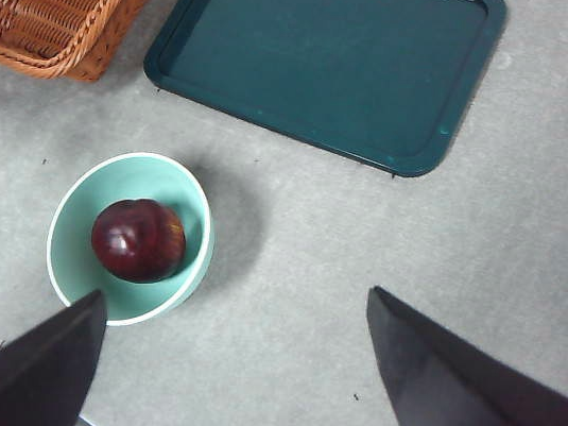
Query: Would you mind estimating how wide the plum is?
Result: Approximately 6.4 centimeters
